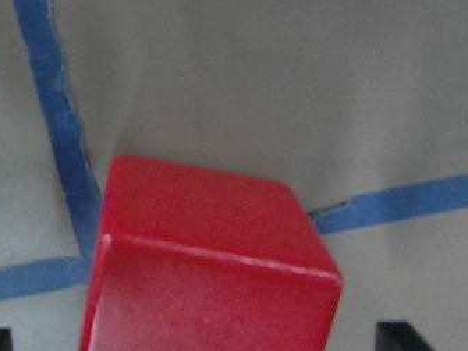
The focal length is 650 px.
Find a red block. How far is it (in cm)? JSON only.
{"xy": [201, 312], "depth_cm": 13.0}
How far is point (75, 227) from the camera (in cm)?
17.9
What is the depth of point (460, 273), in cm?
18.1
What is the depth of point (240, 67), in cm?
16.6
